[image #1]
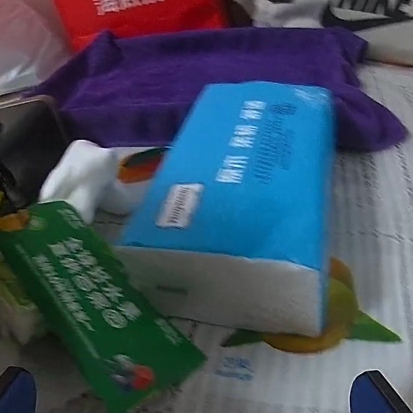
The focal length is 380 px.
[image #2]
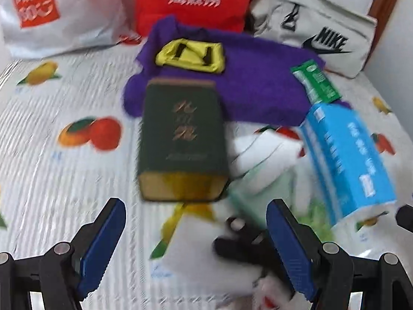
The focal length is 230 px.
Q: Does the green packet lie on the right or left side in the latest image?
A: Right.
